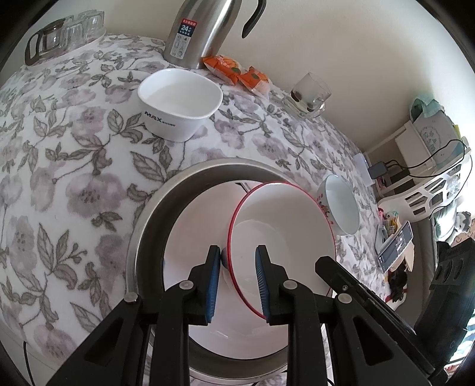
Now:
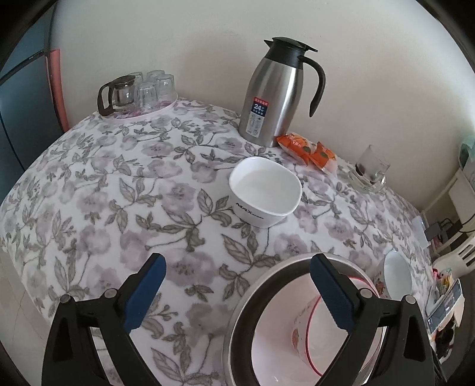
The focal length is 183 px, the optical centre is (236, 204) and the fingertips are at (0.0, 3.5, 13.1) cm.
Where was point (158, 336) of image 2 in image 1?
[73, 285]
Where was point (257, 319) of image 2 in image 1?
[167, 235]
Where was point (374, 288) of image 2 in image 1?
[317, 205]
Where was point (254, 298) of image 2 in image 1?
[163, 211]
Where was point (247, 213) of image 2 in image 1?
[157, 122]
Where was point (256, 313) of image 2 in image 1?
[167, 229]
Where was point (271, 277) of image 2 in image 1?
[182, 183]
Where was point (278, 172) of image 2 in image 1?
[196, 81]
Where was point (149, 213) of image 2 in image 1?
[58, 143]
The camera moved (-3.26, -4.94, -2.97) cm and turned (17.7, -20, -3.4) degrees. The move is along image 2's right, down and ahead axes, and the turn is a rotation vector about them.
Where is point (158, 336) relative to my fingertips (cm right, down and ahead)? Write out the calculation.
Match in image 1: (73, 285)
Lens distortion: too large to triangulate
Depth by eye ≈ 16.9 cm
Right of the camera ≈ -9.7 cm
Down from the camera ≈ 16.5 cm
From the fingertips = (right, down, depth) − fingertips = (-9.7, 16.5, 16.9) − (0.0, 3.5, 13.1) = (-9.7, 13.0, 3.8) cm
Would the fingertips close on that exact spot? no
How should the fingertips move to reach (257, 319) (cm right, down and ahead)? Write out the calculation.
Match in image 1: (167, 235)
Lens distortion: too large to triangulate
Depth by eye ≈ 15.8 cm
Right of the camera ≈ 2.1 cm
Down from the camera ≈ 11.7 cm
From the fingertips = (right, down, depth) − fingertips = (2.1, 11.7, 15.8) − (0.0, 3.5, 13.1) = (2.1, 8.2, 2.7) cm
Would the fingertips close on that exact spot? no
